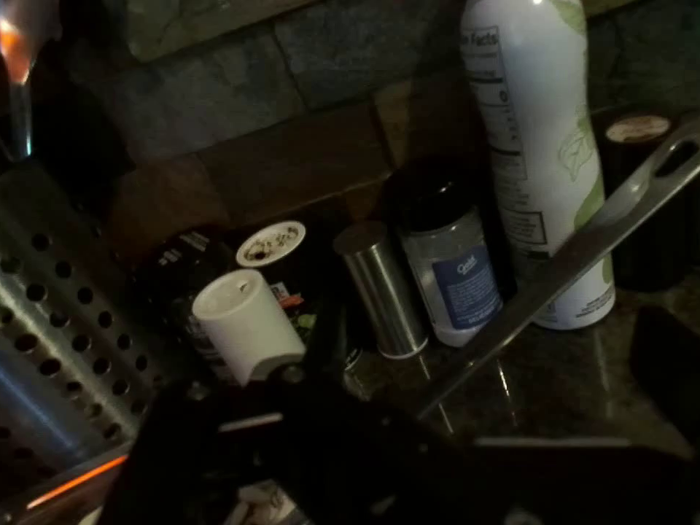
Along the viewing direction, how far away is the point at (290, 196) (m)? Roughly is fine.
0.31
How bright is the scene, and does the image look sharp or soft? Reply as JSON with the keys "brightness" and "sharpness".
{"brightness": "dim", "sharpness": "soft"}
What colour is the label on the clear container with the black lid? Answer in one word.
Blue
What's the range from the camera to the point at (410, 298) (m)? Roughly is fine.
0.30
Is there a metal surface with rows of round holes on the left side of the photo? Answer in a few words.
Yes, there is.
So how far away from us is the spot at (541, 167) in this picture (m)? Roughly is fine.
0.23
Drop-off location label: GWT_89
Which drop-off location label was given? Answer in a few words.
GWT_89
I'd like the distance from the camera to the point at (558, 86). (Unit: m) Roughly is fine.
0.21
